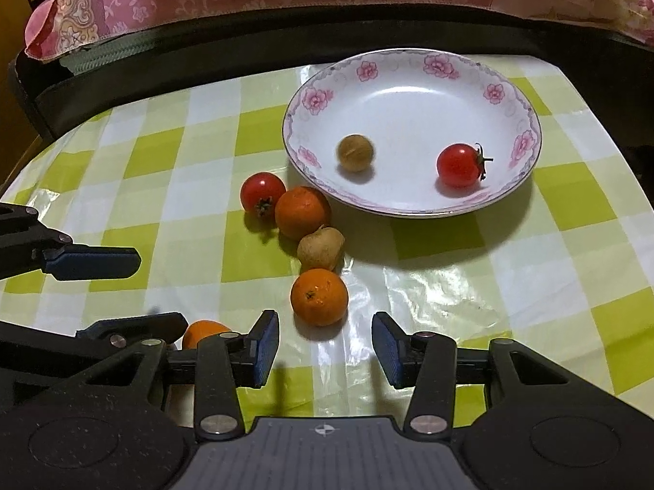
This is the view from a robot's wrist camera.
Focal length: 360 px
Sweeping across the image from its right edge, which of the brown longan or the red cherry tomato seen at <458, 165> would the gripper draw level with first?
The red cherry tomato.
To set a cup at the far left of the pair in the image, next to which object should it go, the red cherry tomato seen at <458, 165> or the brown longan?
The brown longan.
